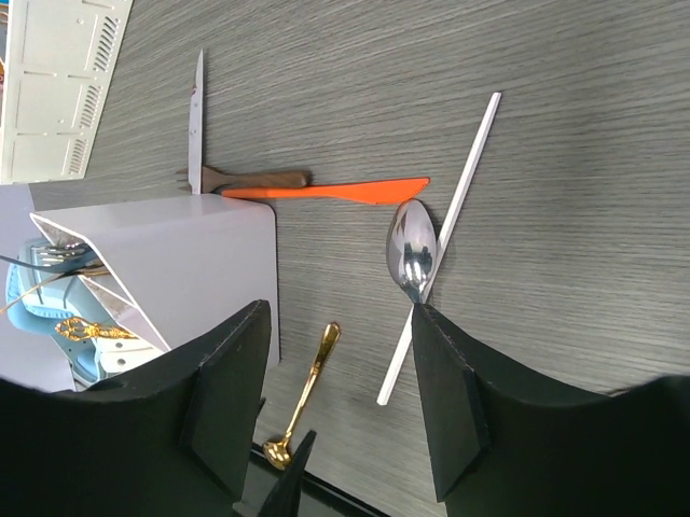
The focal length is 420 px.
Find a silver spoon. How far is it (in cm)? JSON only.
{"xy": [411, 247], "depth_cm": 24.6}
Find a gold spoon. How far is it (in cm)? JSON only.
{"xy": [276, 451], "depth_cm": 39.7}
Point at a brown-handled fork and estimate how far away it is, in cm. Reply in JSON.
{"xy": [295, 178], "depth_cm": 29.1}
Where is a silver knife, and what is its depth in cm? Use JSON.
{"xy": [197, 92], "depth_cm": 34.3}
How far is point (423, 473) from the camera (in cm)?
29.2
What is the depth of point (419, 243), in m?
0.242
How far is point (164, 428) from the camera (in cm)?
6.4
